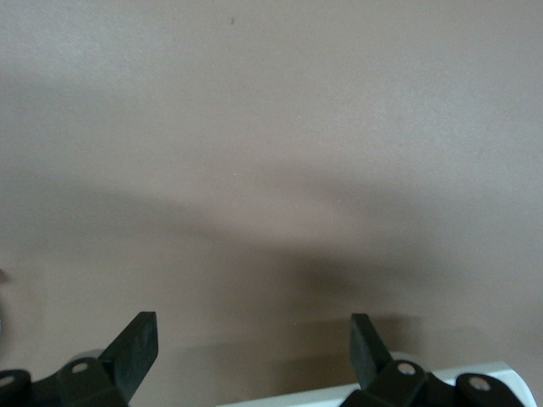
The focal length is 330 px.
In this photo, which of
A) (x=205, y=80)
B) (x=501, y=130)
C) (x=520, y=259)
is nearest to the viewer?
(x=205, y=80)

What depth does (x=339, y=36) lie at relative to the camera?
0.879 feet

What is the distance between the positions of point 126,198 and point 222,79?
0.438 feet

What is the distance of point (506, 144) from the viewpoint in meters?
0.306

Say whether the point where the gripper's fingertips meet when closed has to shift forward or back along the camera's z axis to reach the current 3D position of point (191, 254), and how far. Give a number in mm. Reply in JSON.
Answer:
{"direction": "forward", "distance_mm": 147}

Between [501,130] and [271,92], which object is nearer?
[271,92]

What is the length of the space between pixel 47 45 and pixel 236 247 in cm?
22.4

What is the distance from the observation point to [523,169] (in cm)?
31.5

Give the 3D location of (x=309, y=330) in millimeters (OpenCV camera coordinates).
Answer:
(37, 130, 346)

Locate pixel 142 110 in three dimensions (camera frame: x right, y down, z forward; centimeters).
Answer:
(-10.9, -8.0, 27.2)

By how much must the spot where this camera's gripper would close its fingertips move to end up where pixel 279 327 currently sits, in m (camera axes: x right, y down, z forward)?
(0.016, 0.064, 0.178)

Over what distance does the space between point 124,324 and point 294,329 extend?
0.172m

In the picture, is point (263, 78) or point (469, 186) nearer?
point (263, 78)

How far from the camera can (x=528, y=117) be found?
300 mm

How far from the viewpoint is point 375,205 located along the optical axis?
1.025 ft

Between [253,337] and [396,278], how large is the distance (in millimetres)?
161

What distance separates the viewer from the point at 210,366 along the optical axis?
0.349 metres

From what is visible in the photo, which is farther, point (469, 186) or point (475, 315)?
point (475, 315)

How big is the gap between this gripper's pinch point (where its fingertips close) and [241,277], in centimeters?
15.9

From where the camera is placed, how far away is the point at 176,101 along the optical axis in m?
0.272

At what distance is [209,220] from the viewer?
0.303 meters

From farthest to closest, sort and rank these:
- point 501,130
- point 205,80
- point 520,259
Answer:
point 520,259
point 501,130
point 205,80

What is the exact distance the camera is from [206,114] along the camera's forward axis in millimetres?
277

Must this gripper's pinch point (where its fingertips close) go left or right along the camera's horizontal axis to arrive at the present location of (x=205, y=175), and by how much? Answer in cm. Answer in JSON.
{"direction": "left", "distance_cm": 5.0}

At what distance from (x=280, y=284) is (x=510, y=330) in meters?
0.273

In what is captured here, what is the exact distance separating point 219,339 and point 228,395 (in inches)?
2.95

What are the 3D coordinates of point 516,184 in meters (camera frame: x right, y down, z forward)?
(0.237, -0.022, 0.318)
